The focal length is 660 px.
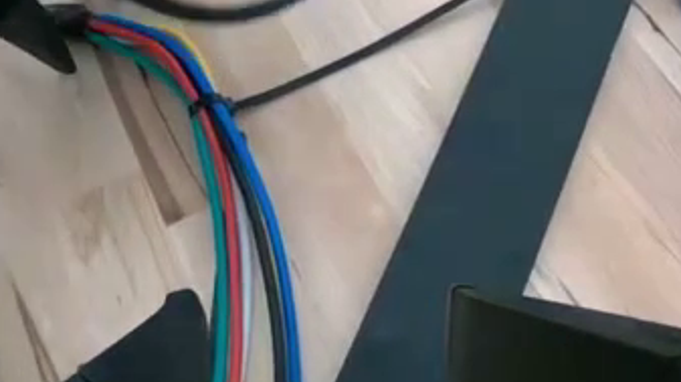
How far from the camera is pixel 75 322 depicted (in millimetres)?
258

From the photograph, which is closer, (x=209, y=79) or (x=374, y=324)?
(x=374, y=324)

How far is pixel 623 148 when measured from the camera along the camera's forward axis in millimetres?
282

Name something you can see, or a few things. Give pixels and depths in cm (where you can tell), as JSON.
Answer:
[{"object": "cables", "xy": [233, 235]}, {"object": "thin black ziptie", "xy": [425, 17], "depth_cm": 30.5}]

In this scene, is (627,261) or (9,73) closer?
(627,261)

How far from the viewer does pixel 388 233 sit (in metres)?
0.271

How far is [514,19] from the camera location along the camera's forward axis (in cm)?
29.9

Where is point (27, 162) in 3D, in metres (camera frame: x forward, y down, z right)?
(0.285, -0.013, -0.144)

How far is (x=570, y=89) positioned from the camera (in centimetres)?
28.5

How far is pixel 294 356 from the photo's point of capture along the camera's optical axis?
0.249 m

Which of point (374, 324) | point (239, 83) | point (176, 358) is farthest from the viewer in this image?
point (239, 83)

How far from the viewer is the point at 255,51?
0.995 feet

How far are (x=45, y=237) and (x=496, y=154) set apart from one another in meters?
0.194

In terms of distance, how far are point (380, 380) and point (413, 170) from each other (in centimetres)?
8.8

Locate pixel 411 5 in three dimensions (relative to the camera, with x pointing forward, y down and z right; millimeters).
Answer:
(311, -87, 32)

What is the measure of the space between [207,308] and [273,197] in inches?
2.14

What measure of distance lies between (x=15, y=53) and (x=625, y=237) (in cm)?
28.7

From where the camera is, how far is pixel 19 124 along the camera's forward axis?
0.956 ft
